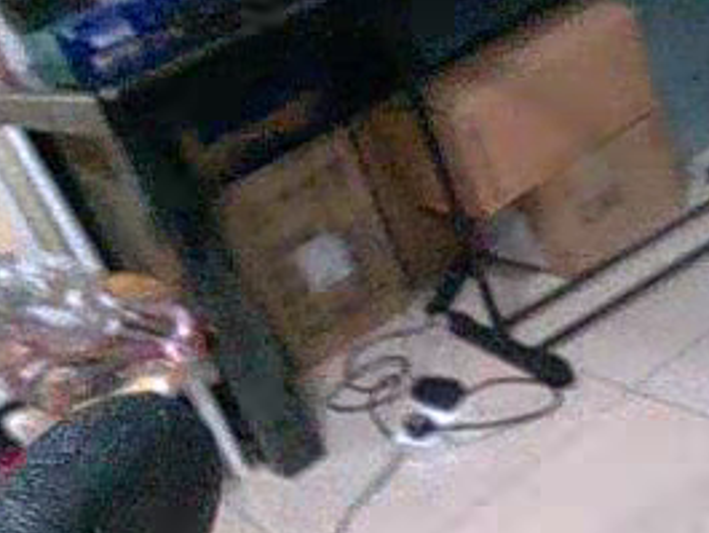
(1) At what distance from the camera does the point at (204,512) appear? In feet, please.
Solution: Approximately 0.3 ft.
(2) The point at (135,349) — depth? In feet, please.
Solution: It's 5.4 ft away.
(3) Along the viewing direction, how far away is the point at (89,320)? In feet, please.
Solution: I'd say 5.3 ft.
